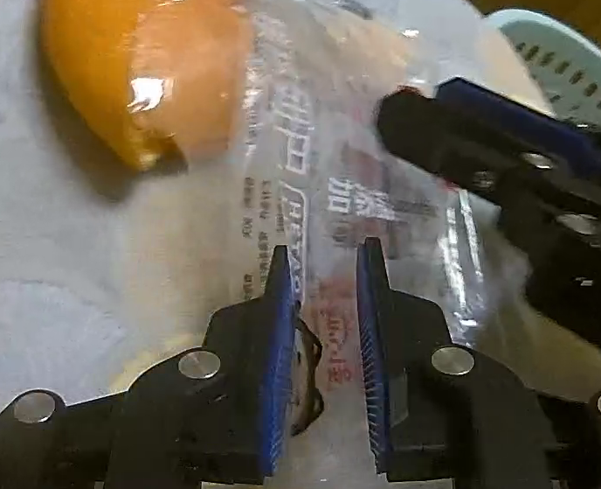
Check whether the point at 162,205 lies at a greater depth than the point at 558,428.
yes
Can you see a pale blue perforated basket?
yes
